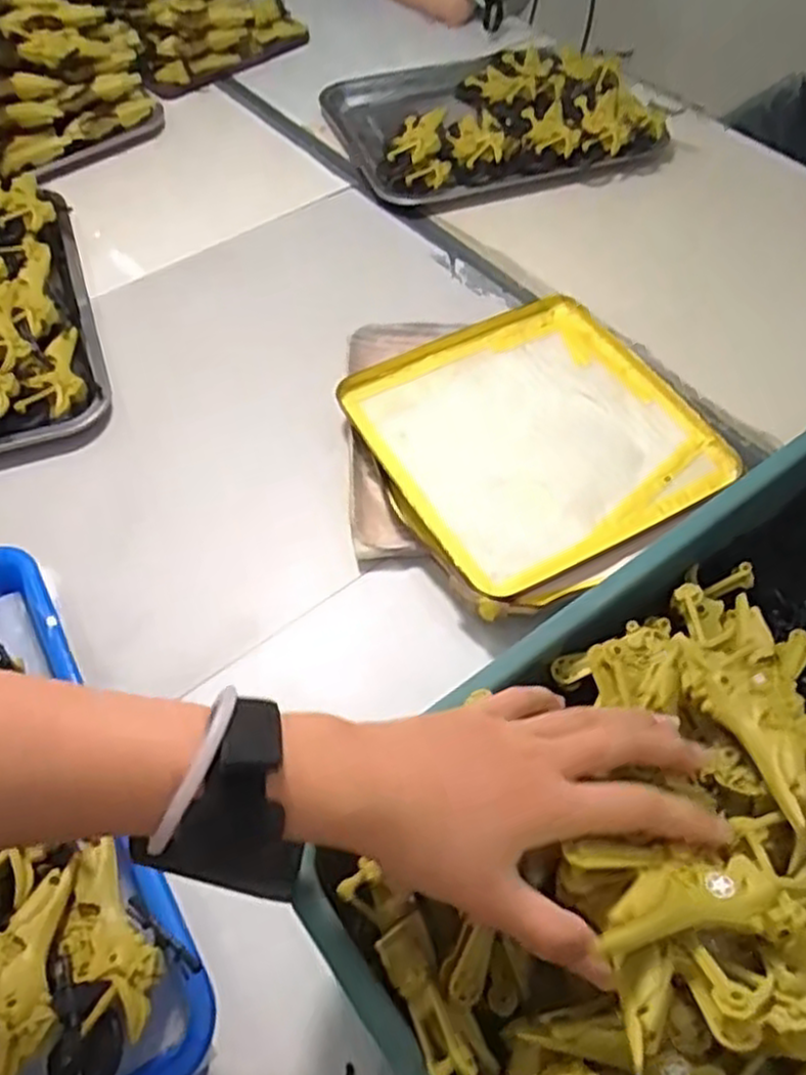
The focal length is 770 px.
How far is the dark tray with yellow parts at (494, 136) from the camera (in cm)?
89.3
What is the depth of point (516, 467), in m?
0.607
